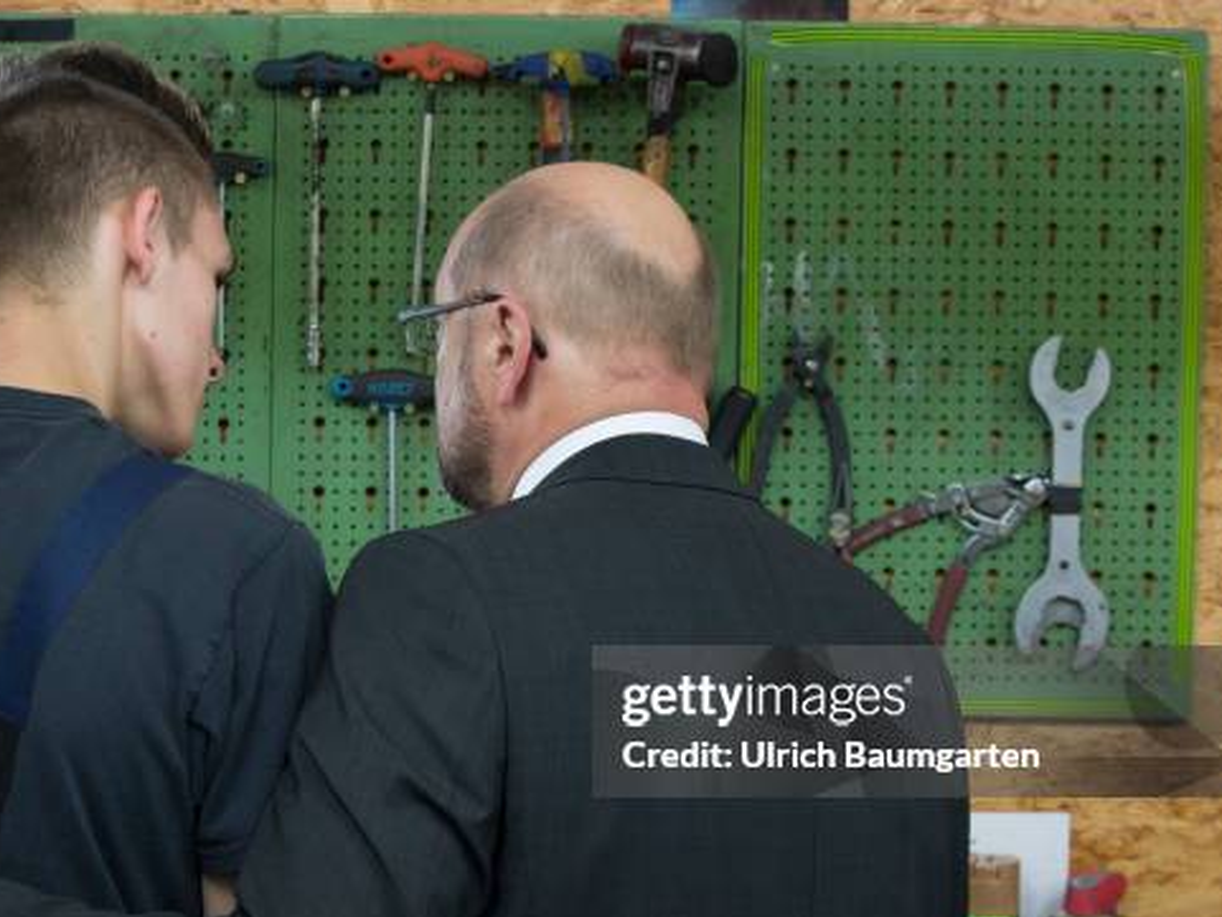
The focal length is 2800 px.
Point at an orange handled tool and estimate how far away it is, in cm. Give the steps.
Pixel: (430, 74)
Opposite edges: (412, 354), (435, 41)
Span in pixels = √((435 − 412)² + (354 − 41)²) = 314 px
Actual span ≈ 28.0 cm
Distance from the camera = focal length × actual span / span in pixels = 2800 × 28.0 / 314 = 249.7 cm
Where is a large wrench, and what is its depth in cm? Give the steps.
Pixel: (1063, 504)
Opposite edges: (1060, 336), (1073, 666)
Span in pixels = √((1073 − 1060)² + (666 − 336)²) = 330 px
Actual span ≈ 29.6 cm
Distance from the camera = focal length × actual span / span in pixels = 2800 × 29.6 / 330 = 251.2 cm
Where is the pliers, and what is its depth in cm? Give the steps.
Pixel: (832, 420)
Opposite edges: (793, 336), (832, 544)
Span in pixels = √((832 − 793)² + (544 − 336)²) = 212 px
Actual span ≈ 19.0 cm
Distance from the camera = focal length × actual span / span in pixels = 2800 × 19.0 / 212 = 250.9 cm
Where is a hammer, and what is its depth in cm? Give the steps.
Pixel: (669, 74)
Opposite edges: (646, 174), (687, 31)
Span in pixels = √((687 − 646)² + (174 − 31)²) = 149 px
Actual span ≈ 13.0 cm
Distance from the camera = focal length × actual span / span in pixels = 2800 × 13.0 / 149 = 244.3 cm
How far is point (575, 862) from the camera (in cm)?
172.9
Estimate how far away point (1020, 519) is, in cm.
250.6
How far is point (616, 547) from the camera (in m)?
1.775
